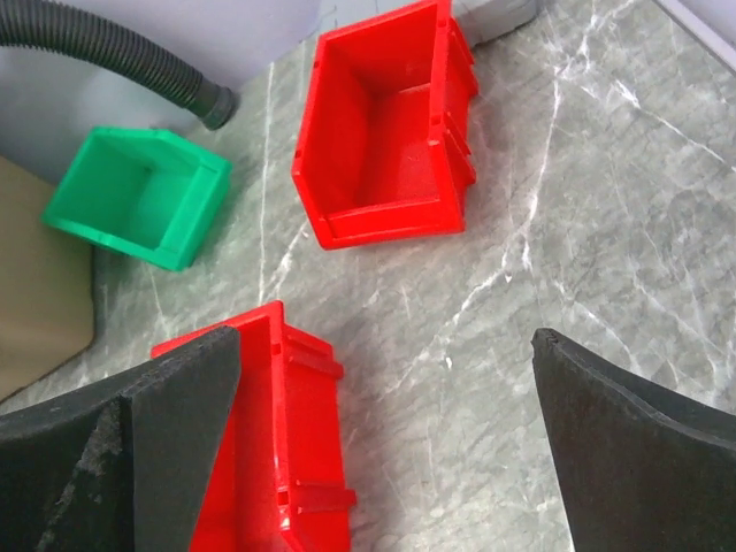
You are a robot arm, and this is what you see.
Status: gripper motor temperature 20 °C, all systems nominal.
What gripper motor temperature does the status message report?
The reported gripper motor temperature is 20 °C.

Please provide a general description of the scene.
The image shows open red and green bins resting on a grey surface with white, marble-like veins. A dark corrugated hose extends in from the upper left, and a tan object stands at the left edge. Two dark gripper fingers are visible in the lower corners.

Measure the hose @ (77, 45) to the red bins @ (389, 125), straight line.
30.3cm

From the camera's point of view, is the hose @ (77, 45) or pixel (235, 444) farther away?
the hose @ (77, 45)

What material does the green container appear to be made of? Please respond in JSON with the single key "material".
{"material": "plastic"}

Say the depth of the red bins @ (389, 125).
45.4cm

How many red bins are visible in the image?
There are two red bins visible in the image.

